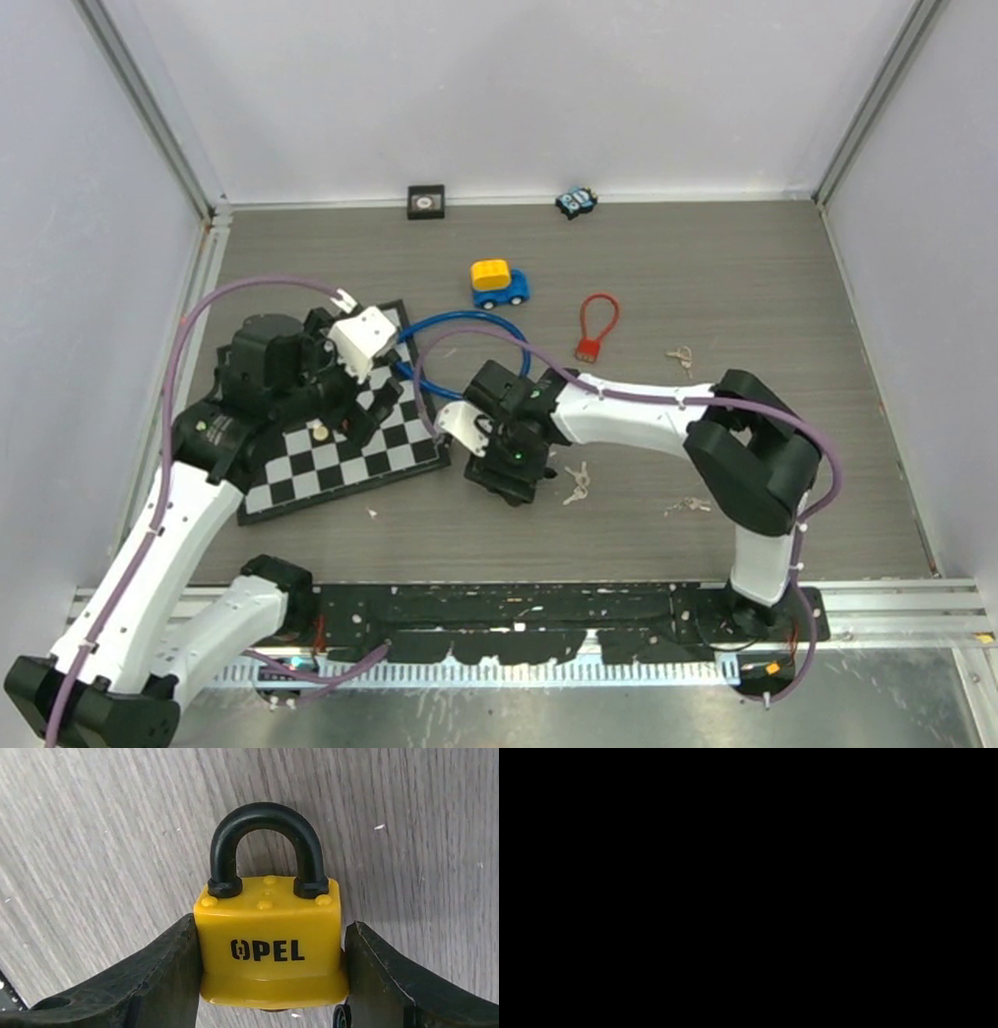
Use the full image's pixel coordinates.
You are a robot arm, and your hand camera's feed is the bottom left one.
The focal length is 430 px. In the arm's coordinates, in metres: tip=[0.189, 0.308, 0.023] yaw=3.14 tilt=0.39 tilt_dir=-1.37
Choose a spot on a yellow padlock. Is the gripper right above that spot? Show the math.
Yellow padlock: at (271, 952)
Going straight down, the gripper lands at: (276, 927)
Offset right in the picture: about 0.001 m
Offset up in the picture: about 0.005 m, after correcting for the viewing angle (in raw pixels, the point is below the landing spot)
Picture right, in the arm's axes = (cos(yaw), sin(yaw)) = (cos(3.14), sin(3.14)) = (-1.000, 0.002)
Picture up, in the arm's axes = (-sin(yaw), cos(yaw)) = (-0.002, -1.000)
Move = offset right * picture right + offset up * picture up = 0.001 * (-1.000, 0.002) + 0.005 * (-0.002, -1.000) = (-0.001, -0.005) m
Target = tip + move = (0.189, 0.308) + (-0.001, -0.005) = (0.188, 0.303) m
Length of the move = sqrt((-0.001)^2 + (-0.005)^2) = 0.005 m
Lined up (within 0.02 m)? 0.005 < 0.02, so yes
